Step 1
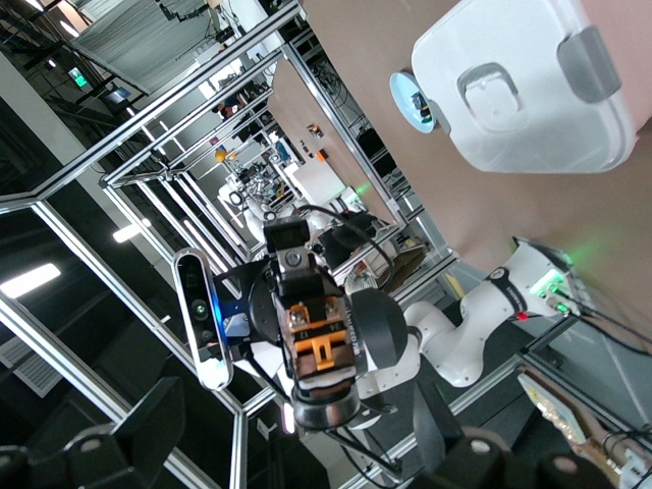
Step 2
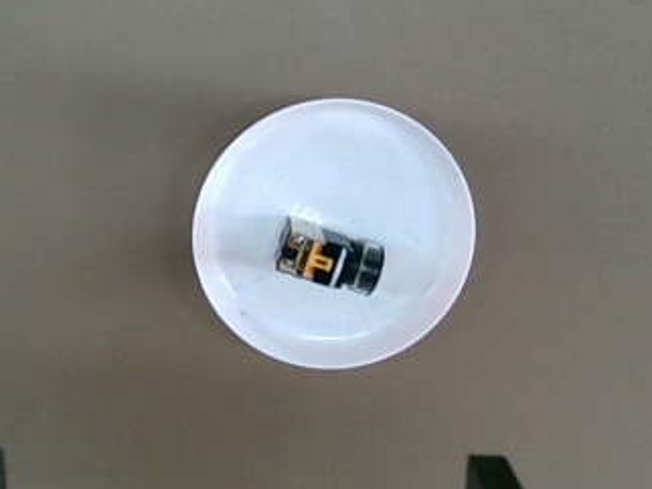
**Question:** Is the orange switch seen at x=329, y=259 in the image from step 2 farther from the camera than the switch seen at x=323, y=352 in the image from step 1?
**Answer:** yes

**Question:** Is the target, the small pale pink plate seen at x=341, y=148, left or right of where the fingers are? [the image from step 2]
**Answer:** right

